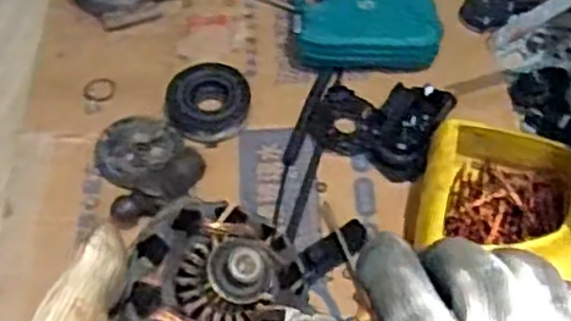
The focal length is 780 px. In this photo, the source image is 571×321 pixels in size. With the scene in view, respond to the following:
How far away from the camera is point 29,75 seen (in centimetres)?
111.9

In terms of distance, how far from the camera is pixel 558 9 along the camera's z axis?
86.6cm

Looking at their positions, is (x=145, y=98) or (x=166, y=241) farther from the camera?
(x=145, y=98)

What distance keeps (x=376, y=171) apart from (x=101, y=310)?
2.278 feet

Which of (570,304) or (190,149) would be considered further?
(190,149)

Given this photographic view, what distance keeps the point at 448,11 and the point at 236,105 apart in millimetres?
368

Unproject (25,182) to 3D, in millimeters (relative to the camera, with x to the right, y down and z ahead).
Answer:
(-309, 25, 986)

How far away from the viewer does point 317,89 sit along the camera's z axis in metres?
1.06

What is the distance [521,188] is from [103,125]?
0.54 m

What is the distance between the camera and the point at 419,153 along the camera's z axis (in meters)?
0.94

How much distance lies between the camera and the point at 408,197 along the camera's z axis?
95.0 cm

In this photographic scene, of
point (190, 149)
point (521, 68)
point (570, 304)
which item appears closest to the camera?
point (570, 304)

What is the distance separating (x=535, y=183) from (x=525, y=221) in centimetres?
6.4

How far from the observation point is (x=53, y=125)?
1.04m

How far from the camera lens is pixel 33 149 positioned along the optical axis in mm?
1006

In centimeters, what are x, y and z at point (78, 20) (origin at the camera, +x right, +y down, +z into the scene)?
(-29.0, -20.0, 114.3)

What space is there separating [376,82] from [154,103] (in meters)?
0.30

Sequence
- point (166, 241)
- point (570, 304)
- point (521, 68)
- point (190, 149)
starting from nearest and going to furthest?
point (570, 304) < point (166, 241) < point (190, 149) < point (521, 68)

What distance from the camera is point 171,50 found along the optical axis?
111.7 centimetres

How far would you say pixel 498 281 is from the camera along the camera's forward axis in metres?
0.30

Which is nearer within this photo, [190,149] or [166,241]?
[166,241]

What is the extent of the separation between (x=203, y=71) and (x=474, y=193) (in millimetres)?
379

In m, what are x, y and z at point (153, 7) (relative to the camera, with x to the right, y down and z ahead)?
(-0.193, -0.226, 1.177)
